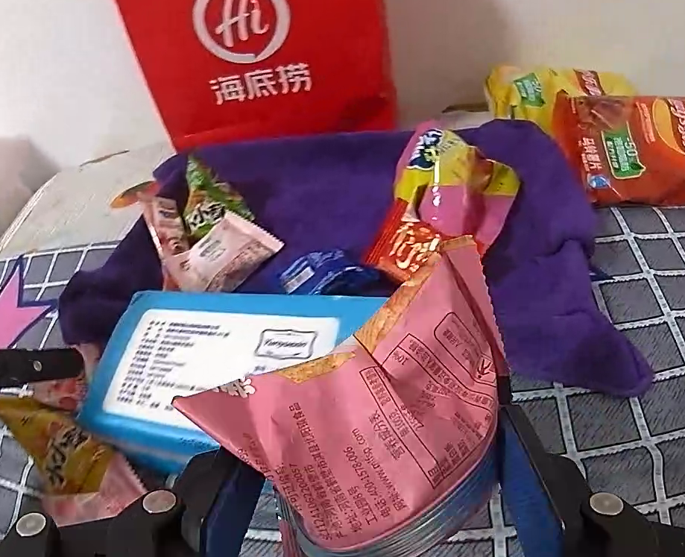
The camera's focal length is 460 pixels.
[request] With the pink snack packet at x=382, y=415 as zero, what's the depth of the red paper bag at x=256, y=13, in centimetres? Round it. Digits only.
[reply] 24
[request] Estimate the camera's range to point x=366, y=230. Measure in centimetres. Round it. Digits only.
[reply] 34
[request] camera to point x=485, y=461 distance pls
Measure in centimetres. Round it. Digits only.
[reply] 9
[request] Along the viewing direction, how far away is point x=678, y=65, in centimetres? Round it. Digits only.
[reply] 41
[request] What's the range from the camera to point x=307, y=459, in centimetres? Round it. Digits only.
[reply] 9
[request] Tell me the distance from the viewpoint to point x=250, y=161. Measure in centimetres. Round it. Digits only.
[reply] 41
